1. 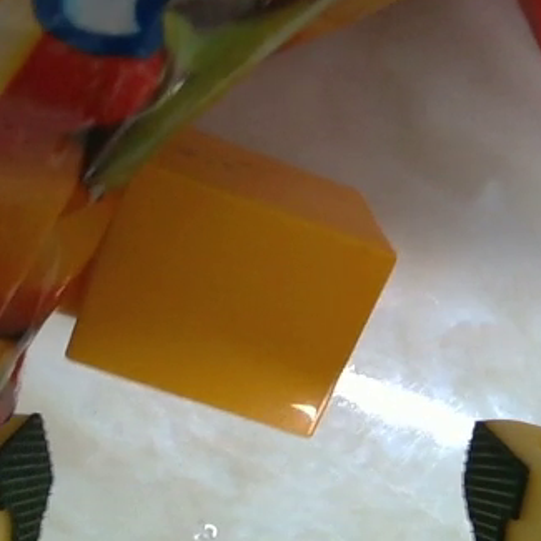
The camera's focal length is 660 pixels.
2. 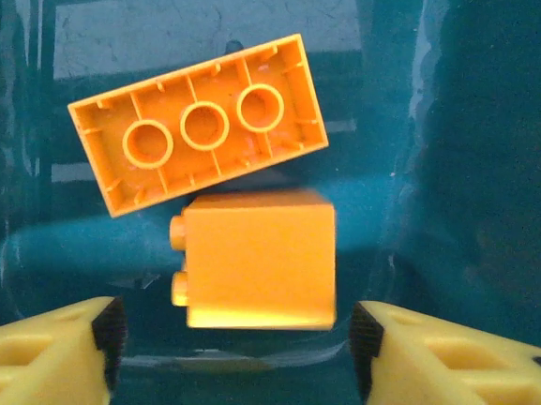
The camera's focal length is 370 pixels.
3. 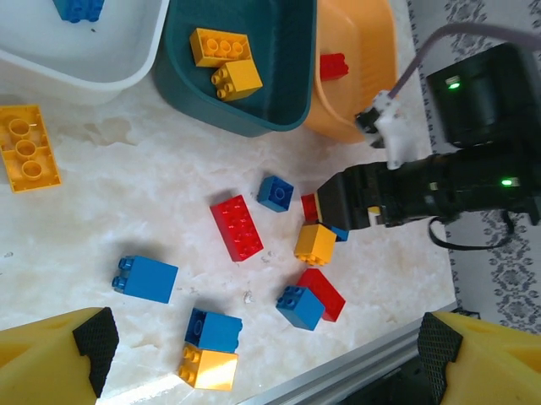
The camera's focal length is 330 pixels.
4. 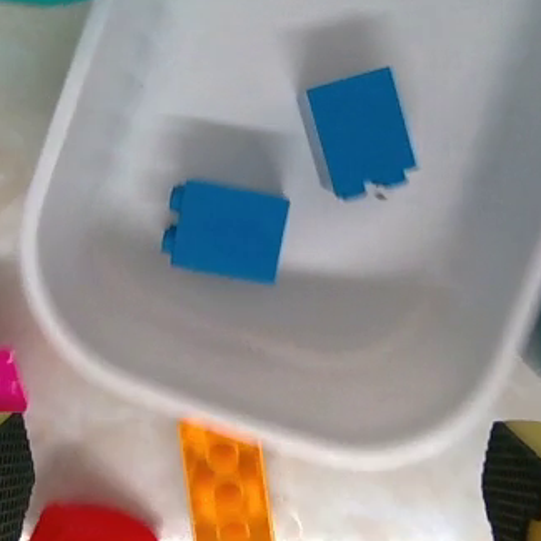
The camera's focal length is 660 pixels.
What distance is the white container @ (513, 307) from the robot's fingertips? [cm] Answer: 14.6 centimeters.
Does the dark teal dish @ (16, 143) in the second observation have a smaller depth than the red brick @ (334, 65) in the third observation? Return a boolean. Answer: True
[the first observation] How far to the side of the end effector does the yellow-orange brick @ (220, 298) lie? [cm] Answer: Left: 0.5 centimeters.
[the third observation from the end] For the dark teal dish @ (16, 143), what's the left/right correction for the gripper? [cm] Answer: Left: 6.8 centimeters.
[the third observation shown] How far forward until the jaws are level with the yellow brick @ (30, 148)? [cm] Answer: 17.0 centimeters.
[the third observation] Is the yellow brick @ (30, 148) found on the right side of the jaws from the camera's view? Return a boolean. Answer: False
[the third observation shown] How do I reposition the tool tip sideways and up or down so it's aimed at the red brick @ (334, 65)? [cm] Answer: Right: 9.4 centimeters, up: 4.4 centimeters.
